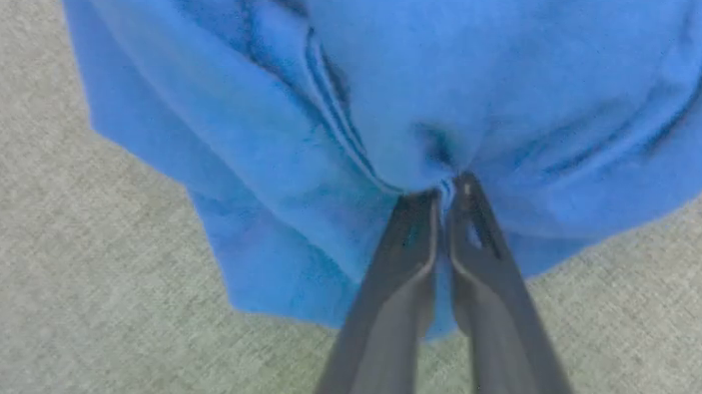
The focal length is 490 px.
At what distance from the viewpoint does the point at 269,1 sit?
0.089 m

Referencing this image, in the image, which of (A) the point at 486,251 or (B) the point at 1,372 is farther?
(B) the point at 1,372

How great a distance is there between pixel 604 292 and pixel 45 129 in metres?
0.163

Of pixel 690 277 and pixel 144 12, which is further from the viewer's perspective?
pixel 690 277

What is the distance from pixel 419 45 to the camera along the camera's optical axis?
75 mm

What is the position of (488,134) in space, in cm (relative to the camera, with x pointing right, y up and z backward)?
(2.5, 1.2, -8.7)

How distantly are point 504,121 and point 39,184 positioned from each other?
127 mm

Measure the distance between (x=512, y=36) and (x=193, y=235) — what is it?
0.098 meters

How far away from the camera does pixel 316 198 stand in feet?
0.324

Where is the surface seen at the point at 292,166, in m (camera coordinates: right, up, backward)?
(-0.011, 0.006, -0.095)

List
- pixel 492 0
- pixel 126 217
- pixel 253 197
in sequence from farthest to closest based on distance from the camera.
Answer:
pixel 126 217
pixel 253 197
pixel 492 0

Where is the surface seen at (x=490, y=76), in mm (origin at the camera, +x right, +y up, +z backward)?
(23, 20, -79)

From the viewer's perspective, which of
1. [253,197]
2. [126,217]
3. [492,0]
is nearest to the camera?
[492,0]

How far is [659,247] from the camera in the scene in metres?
0.132

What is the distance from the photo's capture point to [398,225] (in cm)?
8.7

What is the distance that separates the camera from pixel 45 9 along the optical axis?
0.150 m

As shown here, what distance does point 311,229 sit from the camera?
0.337ft

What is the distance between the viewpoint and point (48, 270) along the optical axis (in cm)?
14.4

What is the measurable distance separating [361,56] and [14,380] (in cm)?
13.1

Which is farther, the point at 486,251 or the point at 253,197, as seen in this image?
the point at 253,197

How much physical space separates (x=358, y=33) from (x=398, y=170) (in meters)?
0.024

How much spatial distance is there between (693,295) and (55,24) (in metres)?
0.199

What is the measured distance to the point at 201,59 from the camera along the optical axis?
86 millimetres
